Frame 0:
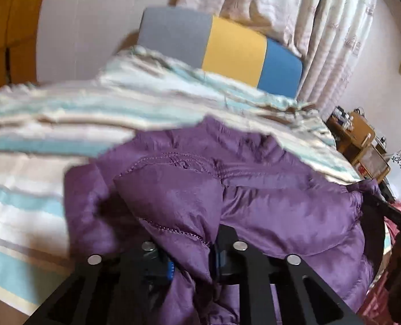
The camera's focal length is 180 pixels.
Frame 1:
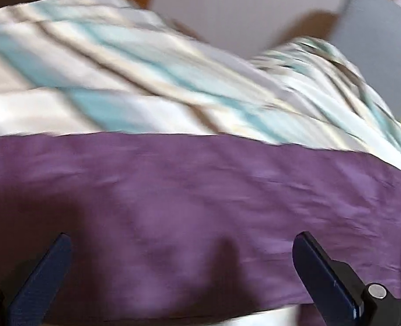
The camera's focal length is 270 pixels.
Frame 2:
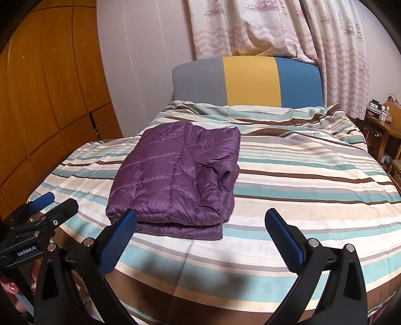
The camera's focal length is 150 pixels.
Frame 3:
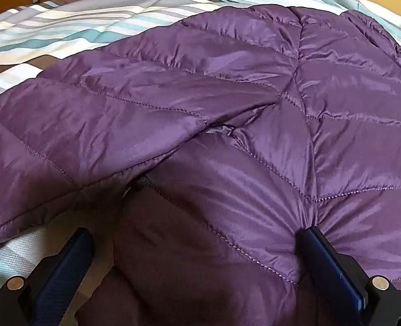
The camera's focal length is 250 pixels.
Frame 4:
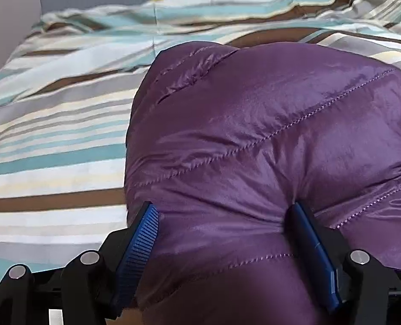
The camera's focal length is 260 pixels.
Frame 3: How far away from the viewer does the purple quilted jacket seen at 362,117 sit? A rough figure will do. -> Roughly 5 in from the viewpoint.
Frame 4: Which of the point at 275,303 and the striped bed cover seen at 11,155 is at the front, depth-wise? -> Looks like the point at 275,303.
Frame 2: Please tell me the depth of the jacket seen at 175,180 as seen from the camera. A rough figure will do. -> 10 in from the camera.
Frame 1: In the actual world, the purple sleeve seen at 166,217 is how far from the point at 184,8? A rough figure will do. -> 57 in
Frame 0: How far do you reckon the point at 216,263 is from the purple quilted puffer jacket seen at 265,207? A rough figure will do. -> The distance is about 5 in.
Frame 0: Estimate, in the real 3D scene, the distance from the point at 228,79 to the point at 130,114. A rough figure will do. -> The distance is about 31 in.
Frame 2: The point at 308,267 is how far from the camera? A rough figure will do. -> Roughly 2 in.
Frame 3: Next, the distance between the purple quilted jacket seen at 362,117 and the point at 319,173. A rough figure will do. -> I get 2 in.
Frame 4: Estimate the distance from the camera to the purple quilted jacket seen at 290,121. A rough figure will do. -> Roughly 5 in.
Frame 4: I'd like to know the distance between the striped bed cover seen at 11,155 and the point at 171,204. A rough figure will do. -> 9 in
